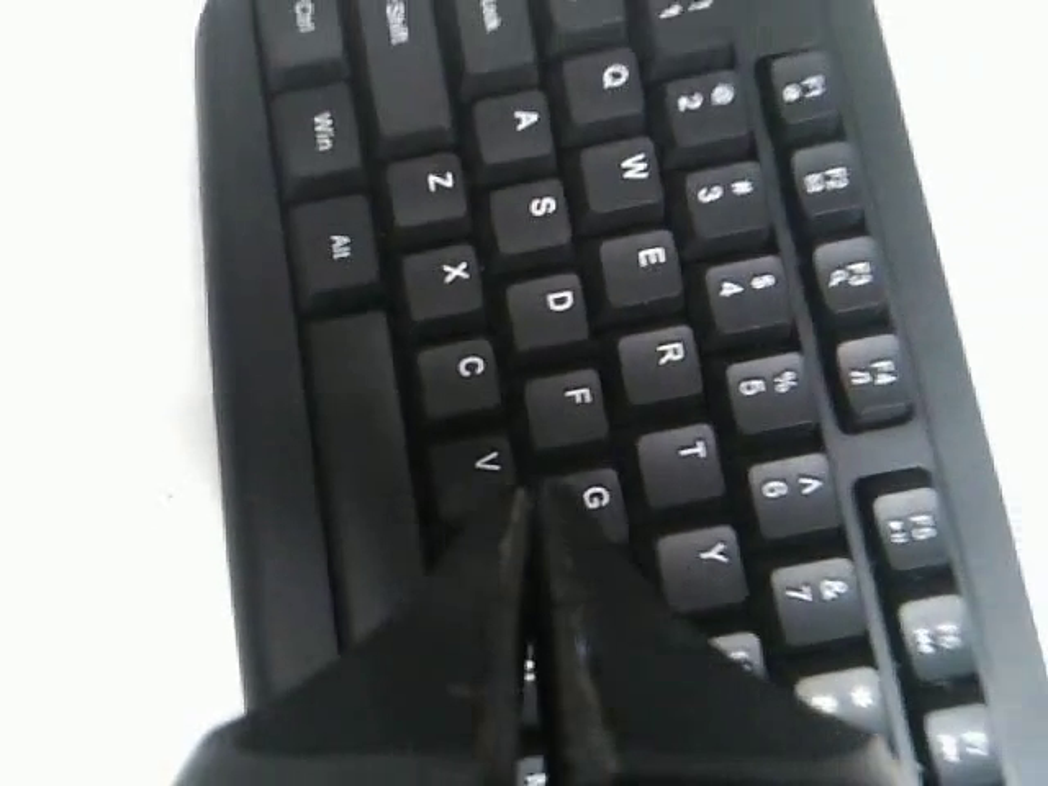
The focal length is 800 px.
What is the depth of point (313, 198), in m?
0.163
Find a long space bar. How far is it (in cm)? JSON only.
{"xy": [357, 424], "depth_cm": 15.4}
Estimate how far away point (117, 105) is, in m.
0.185
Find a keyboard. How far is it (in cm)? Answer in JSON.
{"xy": [601, 246], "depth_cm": 15.6}
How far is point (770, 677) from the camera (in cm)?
14.5
